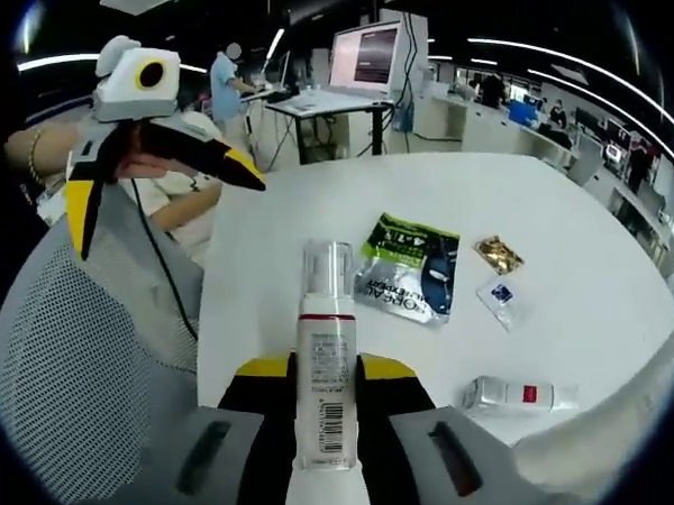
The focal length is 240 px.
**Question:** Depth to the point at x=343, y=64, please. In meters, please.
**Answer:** 0.602 m

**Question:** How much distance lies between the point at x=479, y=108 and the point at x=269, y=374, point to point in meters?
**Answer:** 3.330 m

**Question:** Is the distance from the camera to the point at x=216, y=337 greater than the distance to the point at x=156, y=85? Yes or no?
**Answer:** yes

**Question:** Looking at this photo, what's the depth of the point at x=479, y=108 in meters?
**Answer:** 2.173 m

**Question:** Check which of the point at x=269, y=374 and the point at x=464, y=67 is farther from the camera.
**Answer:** the point at x=464, y=67

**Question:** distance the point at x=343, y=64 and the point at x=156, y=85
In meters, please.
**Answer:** 0.707 m

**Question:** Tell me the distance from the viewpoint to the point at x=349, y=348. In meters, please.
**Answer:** 0.103 m

